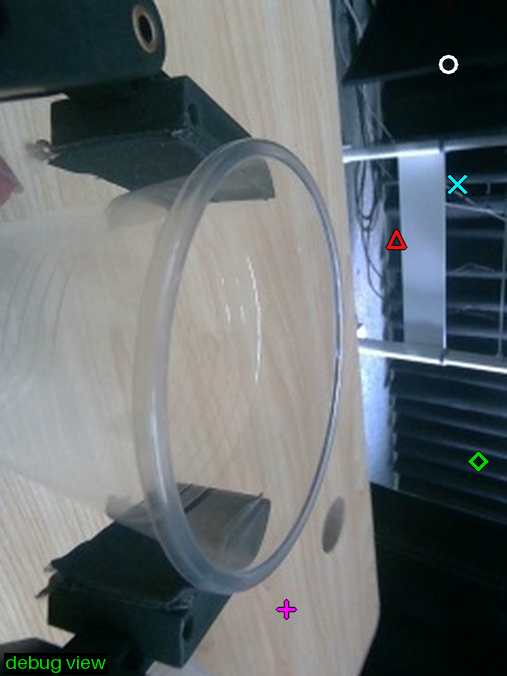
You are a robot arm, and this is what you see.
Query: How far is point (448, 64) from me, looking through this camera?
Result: I'd estimate 1.22 metres.
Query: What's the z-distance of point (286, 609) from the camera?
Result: About 0.38 metres.
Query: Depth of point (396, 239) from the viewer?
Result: It's about 2.14 metres away.
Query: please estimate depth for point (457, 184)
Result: Maybe 1.74 metres.
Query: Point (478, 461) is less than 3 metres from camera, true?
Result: yes
